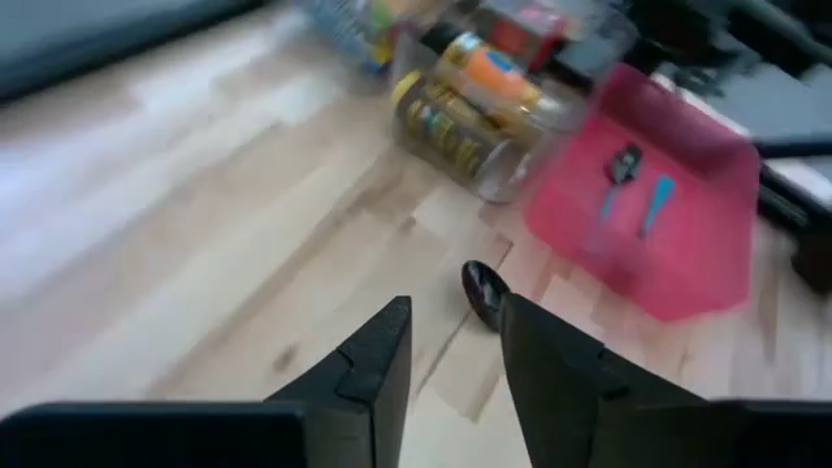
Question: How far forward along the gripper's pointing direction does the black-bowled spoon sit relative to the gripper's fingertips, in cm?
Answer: Looks like 18.8 cm.

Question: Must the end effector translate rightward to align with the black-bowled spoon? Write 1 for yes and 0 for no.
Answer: 1

